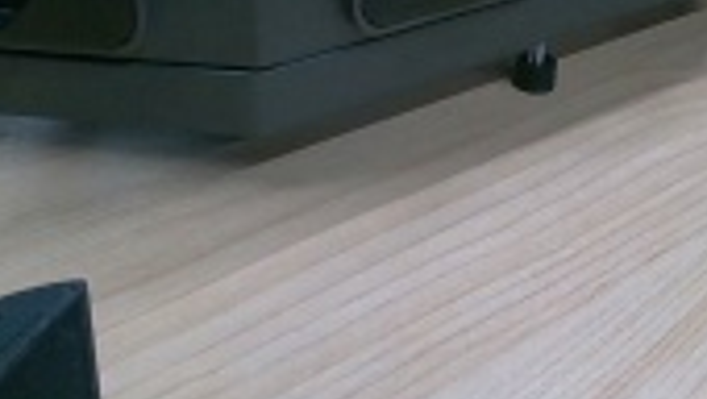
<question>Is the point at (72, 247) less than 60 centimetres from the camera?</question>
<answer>yes</answer>
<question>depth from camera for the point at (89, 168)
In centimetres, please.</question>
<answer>27.1</answer>
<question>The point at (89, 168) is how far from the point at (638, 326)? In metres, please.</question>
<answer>0.162</answer>
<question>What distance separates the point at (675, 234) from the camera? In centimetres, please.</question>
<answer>25.8</answer>
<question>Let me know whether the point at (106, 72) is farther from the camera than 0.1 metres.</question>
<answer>yes</answer>
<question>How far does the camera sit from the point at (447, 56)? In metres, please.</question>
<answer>0.289</answer>
